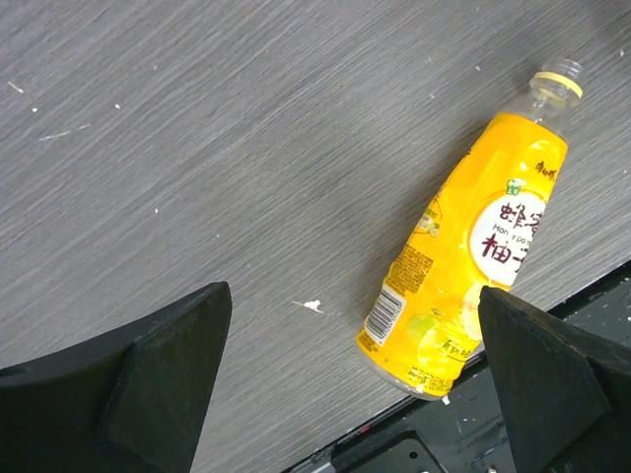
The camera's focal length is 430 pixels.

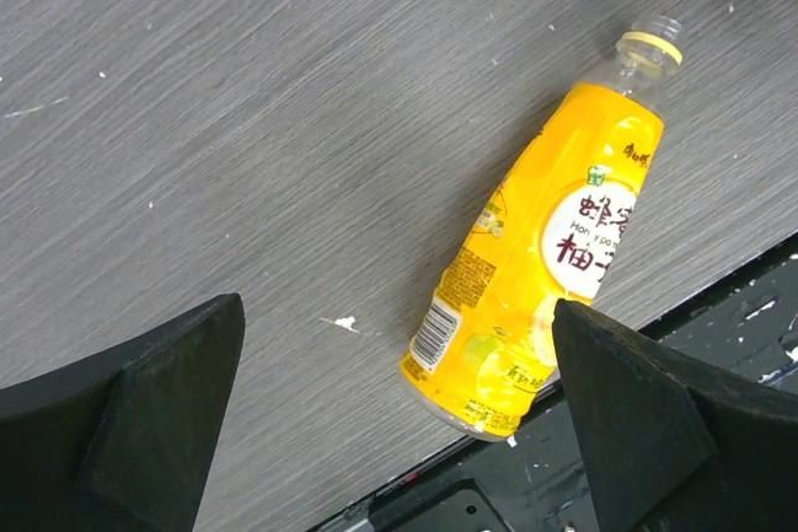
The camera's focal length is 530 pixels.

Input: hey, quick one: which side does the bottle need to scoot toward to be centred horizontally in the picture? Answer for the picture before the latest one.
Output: Left.
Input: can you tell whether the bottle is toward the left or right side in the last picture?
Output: Right.
